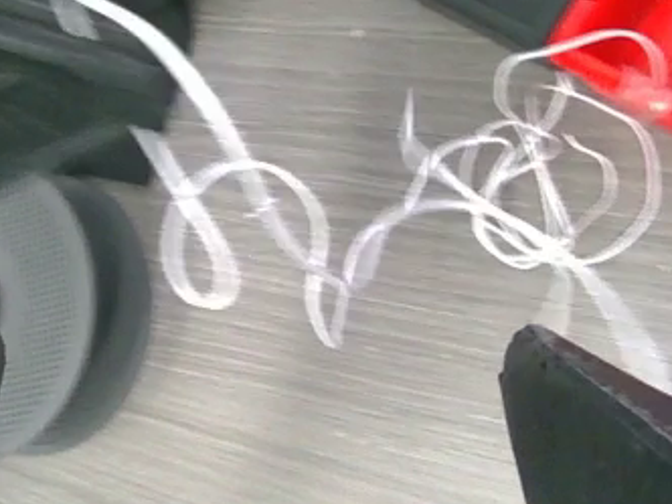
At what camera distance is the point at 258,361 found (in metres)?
0.54

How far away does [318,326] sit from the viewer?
0.53m

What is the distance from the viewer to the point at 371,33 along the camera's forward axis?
21.22 inches

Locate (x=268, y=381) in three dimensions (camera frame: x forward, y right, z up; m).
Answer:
(0.538, -0.043, -0.079)

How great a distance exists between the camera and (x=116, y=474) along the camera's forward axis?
57.2cm

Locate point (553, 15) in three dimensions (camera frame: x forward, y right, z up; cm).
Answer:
(41.9, 10.1, 11.2)

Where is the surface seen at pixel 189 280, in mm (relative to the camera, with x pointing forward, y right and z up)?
(568, -97, -18)

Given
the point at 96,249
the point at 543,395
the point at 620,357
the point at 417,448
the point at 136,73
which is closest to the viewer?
the point at 543,395

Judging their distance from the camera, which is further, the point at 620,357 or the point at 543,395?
the point at 620,357

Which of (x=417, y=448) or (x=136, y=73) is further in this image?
(x=417, y=448)

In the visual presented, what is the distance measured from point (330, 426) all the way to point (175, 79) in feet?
1.17

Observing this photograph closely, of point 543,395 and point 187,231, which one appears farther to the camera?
point 187,231

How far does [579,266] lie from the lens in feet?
1.57

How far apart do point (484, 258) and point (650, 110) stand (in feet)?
0.43

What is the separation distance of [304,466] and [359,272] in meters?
0.12

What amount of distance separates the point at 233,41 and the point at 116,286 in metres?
0.18

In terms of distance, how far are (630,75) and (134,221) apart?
1.095ft

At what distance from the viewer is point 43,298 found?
1.733 ft

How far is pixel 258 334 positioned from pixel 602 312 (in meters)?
0.20

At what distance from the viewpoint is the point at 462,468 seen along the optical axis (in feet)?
1.60

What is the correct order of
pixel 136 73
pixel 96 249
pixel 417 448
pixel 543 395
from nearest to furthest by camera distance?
1. pixel 543 395
2. pixel 136 73
3. pixel 417 448
4. pixel 96 249

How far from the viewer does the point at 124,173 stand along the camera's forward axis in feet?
1.93

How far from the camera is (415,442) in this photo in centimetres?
50.0
